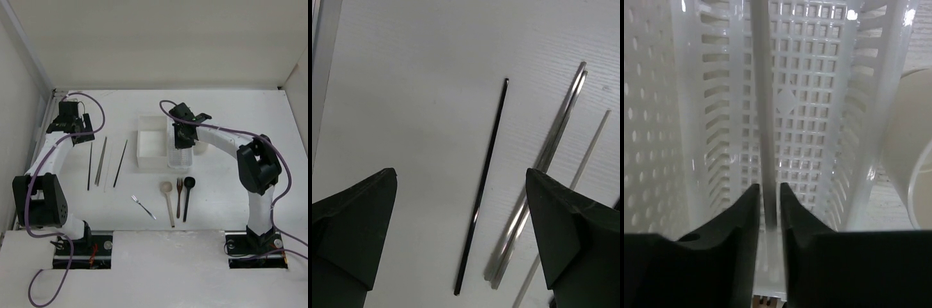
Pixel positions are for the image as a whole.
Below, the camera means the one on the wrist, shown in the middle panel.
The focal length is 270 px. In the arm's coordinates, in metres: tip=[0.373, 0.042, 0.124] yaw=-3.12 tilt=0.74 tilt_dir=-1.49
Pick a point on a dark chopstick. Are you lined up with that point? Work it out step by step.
Dark chopstick: at (482, 183)
Spot straight below the gripper: (469, 144)
Error right in the picture ≈ 0.013 m
Error up in the picture ≈ -0.039 m
Picture right, in the arm's axes = (cos(yaw), sin(yaw)) = (cos(-3.12), sin(-3.12)) = (-1.000, -0.022)
Picture up, in the arm's axes = (-sin(yaw), cos(yaw)) = (0.022, -1.000)
Move = error right × picture right + error up × picture up = 0.013 × (-1.000, -0.022) + (-0.039) × (0.022, -1.000) = (-0.014, 0.039) m
Target = tip + move = (0.373, 0.042) + (-0.014, 0.039) = (0.359, 0.081) m
Distance to move = √((-0.014)² + 0.039²) = 0.041 m
Lined up (within 0.02 m)? 0.041 ≥ 0.02, so no
